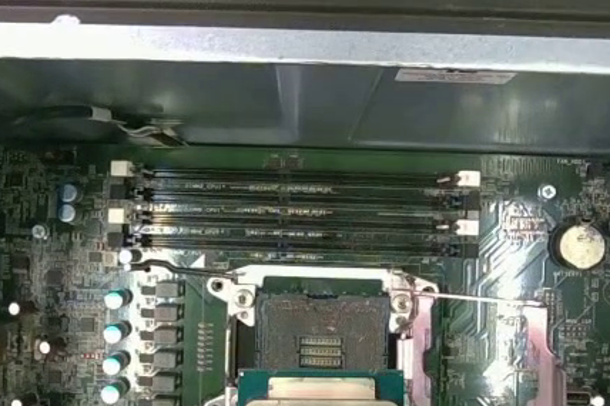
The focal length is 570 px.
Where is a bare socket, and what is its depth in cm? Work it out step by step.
Pixel: (318, 331)
Edge pixels: (258, 330), (388, 332)
Apparent size = sqrt((388 - 258)**2 + (332 - 330)**2) = 130 px
Actual size ~ 5.7 cm
Distance = focal length * actual size / apparent size = 570 * 5.7 / 130 = 25.0 cm
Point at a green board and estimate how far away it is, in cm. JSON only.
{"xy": [40, 302], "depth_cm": 25.7}
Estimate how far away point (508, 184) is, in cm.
25.4
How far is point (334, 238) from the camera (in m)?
0.253
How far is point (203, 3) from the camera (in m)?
0.106
